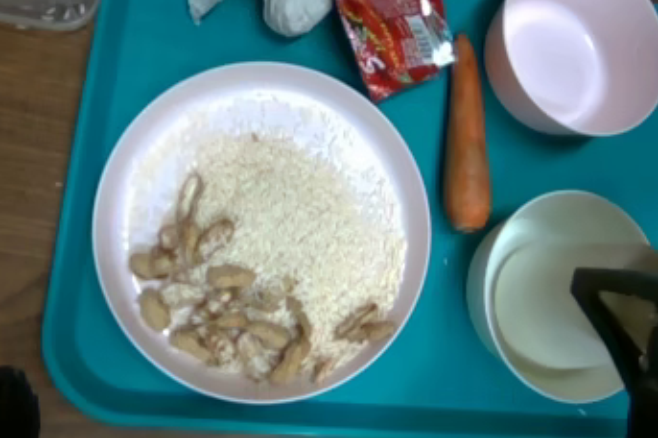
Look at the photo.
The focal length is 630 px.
Q: Keeping the red wrapper still, would the gripper need to go left to be in line with it? Return a boolean.
A: False
Q: Relative to the red wrapper, which way is the white plate at 248,97 in the photo: right or left?
A: Left
Q: Quick check: does the white bowl at 576,48 need to move right to match the stationary gripper's horizontal position? Return a boolean.
A: False
Q: The white plate at 248,97 stays where it is. Does the red wrapper need to move up or down in the image to get there?
A: Down
Q: Is advancing the gripper 22 inches too little to take its fingertips up to the white plate at 248,97? Return a boolean.
A: False
